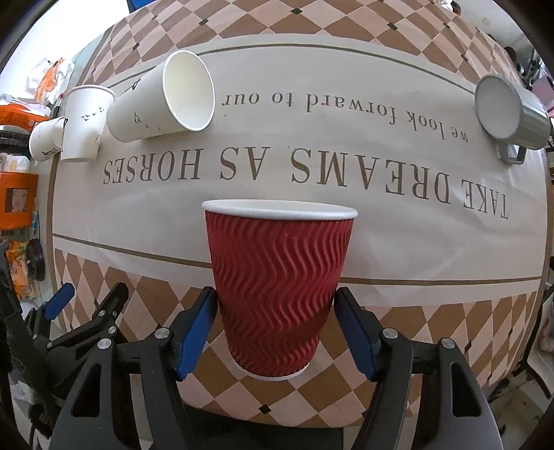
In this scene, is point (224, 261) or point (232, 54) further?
point (232, 54)

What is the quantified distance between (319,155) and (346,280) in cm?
10.3

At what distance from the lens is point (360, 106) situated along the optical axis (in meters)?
0.15

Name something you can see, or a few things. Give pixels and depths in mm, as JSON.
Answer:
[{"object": "upright red cup", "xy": [280, 290], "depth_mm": 86}, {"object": "round table", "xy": [450, 249], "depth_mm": 150}]

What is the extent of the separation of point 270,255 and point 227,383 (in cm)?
19.2

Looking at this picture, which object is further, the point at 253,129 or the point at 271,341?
the point at 253,129

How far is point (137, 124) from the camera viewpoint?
0.425ft

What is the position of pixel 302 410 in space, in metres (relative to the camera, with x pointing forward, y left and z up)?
(0.179, -0.031, -0.197)

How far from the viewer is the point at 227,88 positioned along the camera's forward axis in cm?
16.5

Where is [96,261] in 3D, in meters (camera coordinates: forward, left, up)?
(0.199, 0.227, -0.033)

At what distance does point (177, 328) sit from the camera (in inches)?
2.90

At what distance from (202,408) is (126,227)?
23.9cm

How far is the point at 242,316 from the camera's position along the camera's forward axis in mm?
95

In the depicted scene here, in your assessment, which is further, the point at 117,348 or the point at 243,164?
the point at 243,164

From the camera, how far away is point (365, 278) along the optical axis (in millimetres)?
163

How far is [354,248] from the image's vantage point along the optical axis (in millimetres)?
162

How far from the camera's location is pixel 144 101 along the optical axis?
0.11m

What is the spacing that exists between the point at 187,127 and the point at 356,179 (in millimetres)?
137
